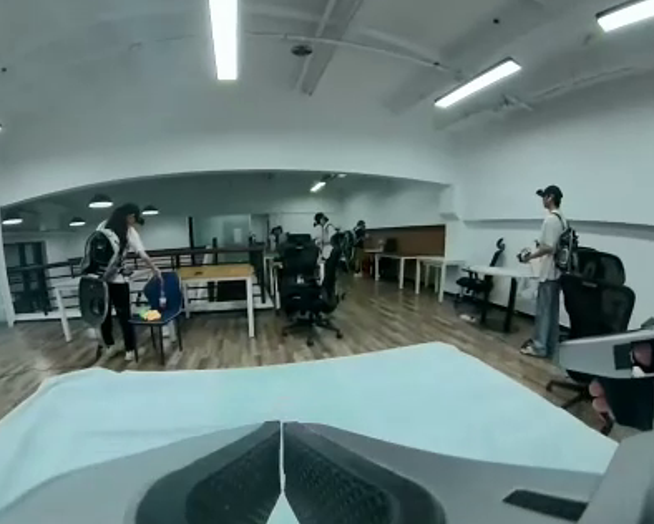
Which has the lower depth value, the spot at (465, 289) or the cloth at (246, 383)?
The cloth at (246, 383)
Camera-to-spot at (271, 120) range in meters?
3.48 m
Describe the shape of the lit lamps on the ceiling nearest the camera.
They are long, narrow rectangular bars.
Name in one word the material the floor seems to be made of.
Wood
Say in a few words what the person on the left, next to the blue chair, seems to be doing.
Reaching toward items on the chair
